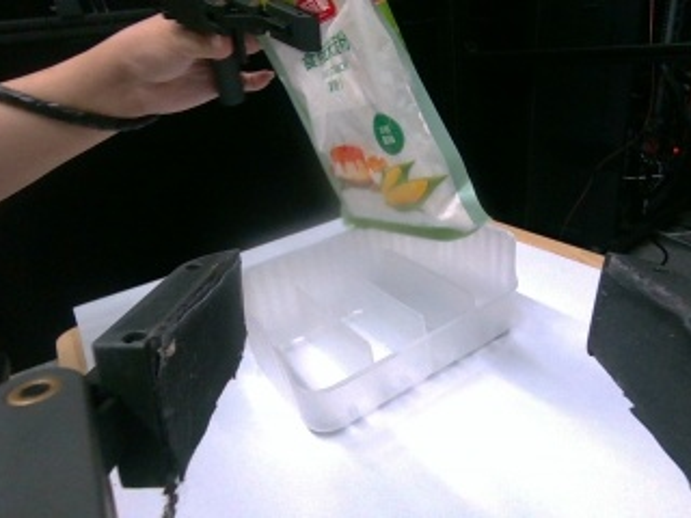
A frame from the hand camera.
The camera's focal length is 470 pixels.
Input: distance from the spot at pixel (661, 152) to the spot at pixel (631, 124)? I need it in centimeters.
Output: 30.9
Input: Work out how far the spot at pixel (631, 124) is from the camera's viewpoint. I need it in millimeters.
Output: 1548
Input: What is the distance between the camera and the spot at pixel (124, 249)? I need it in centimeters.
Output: 124.2
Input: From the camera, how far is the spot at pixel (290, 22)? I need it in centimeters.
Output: 29.6
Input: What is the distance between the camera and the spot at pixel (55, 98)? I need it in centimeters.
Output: 35.9
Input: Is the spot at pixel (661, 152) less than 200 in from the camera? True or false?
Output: True
